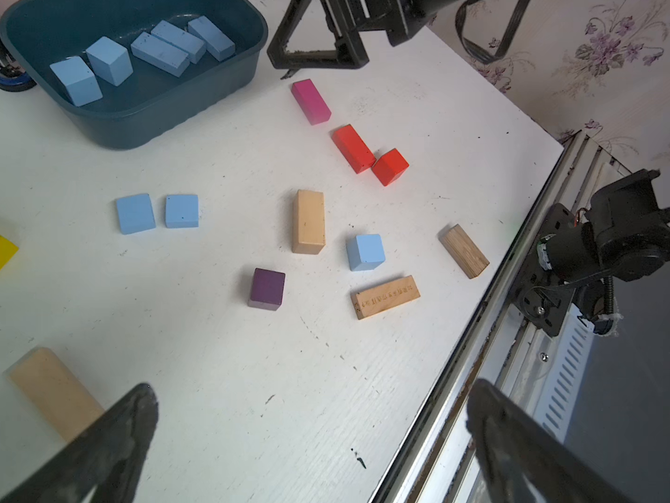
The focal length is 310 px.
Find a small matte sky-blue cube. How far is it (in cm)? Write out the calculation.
Pixel: (364, 247)
Opposite edges: (348, 255), (383, 248)
Size in pixels = √((383 − 348)² + (255 − 248)²) = 36 px
Actual size ≈ 3.8 cm
Depth = focal length × actual size / size in pixels = 310 × 3.8 / 36 = 32.7 cm
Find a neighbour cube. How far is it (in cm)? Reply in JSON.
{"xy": [268, 284], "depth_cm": 29.4}
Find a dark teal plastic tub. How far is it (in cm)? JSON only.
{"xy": [115, 5], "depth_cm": 36.8}
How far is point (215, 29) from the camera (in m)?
0.426
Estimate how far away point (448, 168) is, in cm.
46.1
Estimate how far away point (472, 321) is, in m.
0.385
